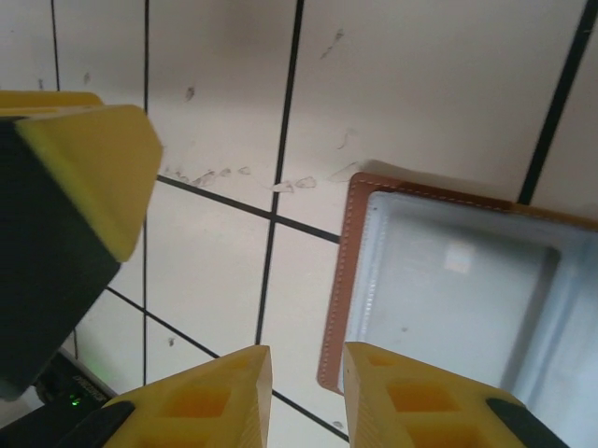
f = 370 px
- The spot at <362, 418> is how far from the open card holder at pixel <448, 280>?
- About 79 mm
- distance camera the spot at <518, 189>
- About 122 mm
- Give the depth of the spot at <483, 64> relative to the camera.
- About 121 mm
